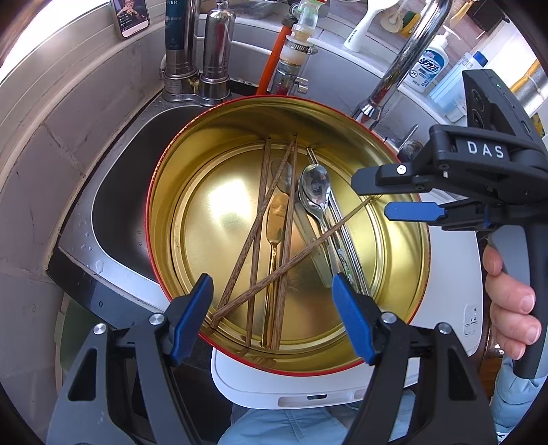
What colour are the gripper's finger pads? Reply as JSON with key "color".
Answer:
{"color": "blue"}
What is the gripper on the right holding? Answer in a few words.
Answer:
a thin brown stick
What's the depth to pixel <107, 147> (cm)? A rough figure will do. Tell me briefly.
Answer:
Its depth is about 27 centimeters.
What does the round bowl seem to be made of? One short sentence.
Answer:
It seems to be made of metal.
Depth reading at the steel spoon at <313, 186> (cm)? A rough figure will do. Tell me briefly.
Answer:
25 centimeters.
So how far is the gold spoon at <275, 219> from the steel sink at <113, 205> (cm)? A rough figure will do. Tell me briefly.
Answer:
I get 23 centimeters.
